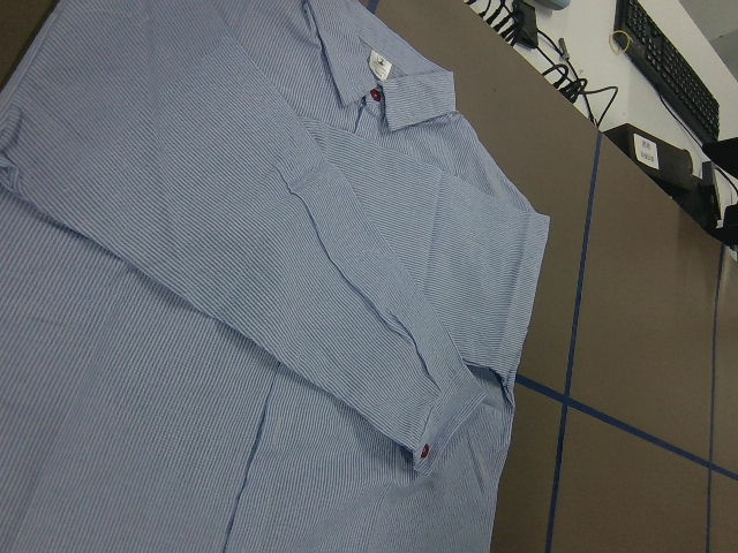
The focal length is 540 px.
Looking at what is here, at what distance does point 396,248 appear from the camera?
51.2cm

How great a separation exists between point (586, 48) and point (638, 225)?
391mm

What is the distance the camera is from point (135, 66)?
1.269ft

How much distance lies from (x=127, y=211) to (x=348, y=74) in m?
0.247

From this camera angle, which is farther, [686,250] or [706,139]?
[706,139]

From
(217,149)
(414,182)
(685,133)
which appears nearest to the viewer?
(217,149)

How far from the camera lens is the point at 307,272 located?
0.445 meters

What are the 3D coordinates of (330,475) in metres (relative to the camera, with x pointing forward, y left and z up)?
(0.438, 0.032, -0.160)

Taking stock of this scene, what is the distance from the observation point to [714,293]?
952 millimetres

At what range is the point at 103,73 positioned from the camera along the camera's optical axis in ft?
1.225

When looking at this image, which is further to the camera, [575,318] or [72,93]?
[575,318]

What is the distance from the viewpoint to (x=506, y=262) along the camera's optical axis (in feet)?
1.982

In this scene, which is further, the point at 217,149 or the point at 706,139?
the point at 706,139

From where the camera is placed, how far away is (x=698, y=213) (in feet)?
3.545

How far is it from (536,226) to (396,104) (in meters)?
0.233

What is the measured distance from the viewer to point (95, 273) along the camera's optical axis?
0.353 m

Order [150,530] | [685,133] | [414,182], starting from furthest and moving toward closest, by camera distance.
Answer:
[685,133] > [414,182] > [150,530]

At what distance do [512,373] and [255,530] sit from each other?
0.313m

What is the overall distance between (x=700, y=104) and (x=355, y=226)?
3.822ft

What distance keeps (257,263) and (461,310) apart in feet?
0.754

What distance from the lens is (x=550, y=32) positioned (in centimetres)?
92.7

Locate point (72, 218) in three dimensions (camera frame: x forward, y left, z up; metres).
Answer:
(0.348, 0.193, 0.040)

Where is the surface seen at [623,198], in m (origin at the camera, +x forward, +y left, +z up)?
(0.795, -0.376, 0.120)
